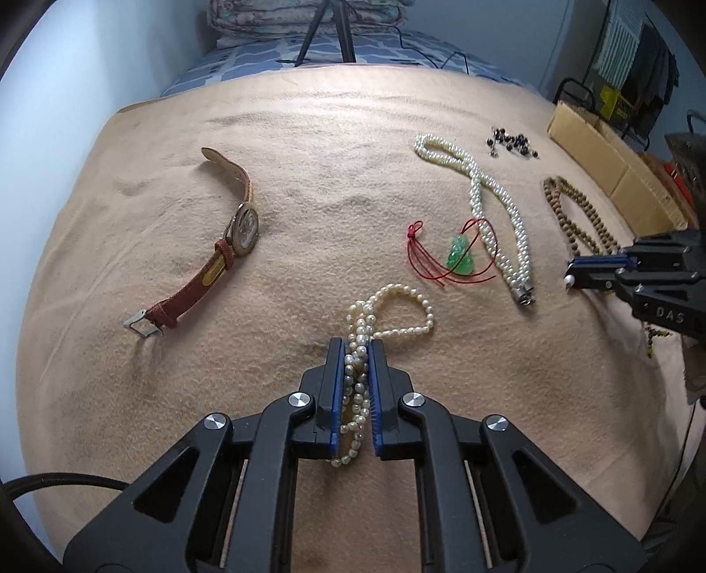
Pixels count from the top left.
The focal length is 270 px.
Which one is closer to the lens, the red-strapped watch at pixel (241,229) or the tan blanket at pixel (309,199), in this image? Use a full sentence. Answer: Of the red-strapped watch at pixel (241,229) and the tan blanket at pixel (309,199), the lower depth value goes to the red-strapped watch.
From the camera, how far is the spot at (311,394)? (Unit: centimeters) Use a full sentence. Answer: The distance between the lens and the spot at (311,394) is 8.3 centimeters.
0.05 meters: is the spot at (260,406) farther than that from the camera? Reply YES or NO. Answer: YES
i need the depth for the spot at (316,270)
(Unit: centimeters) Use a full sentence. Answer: The distance from the camera to the spot at (316,270) is 15.0 centimeters.
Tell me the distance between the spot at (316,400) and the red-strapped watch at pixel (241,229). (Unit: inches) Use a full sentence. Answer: The distance separating the spot at (316,400) and the red-strapped watch at pixel (241,229) is roughly 4.3 inches.
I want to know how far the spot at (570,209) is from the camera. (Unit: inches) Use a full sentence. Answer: Looking through the camera, the spot at (570,209) is about 8.1 inches away.
